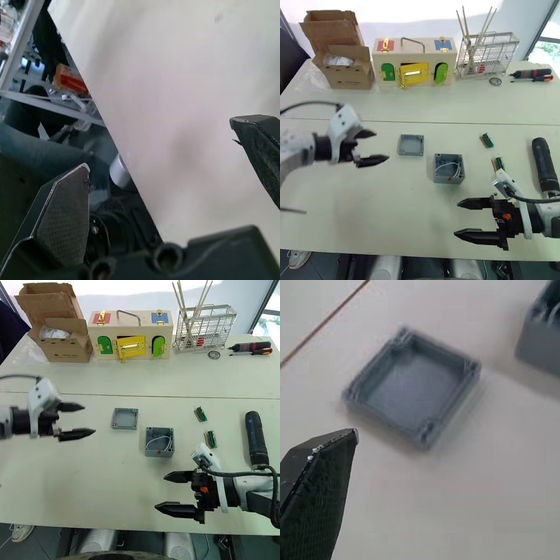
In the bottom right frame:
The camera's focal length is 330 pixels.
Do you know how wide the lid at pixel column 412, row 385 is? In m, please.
~0.072 m
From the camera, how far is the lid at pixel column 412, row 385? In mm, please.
~235 mm
